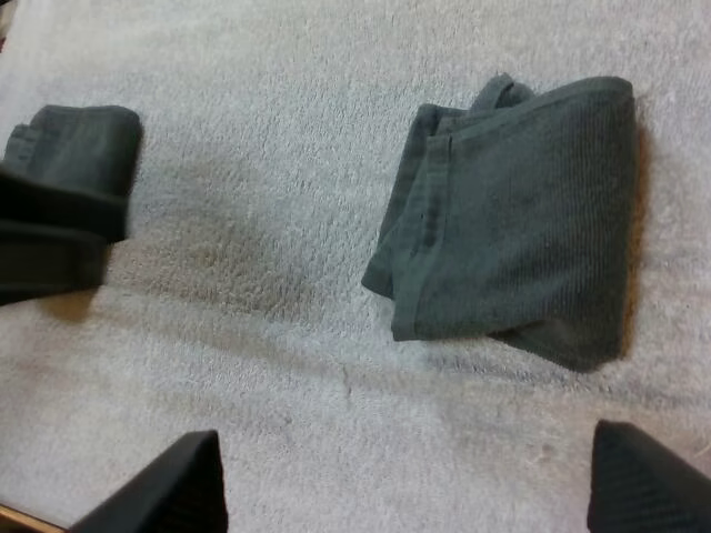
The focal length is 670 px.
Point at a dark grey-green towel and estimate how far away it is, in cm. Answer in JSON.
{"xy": [504, 238], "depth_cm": 34.5}
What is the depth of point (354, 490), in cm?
39.3
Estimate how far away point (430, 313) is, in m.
0.35
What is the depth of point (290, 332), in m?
0.44
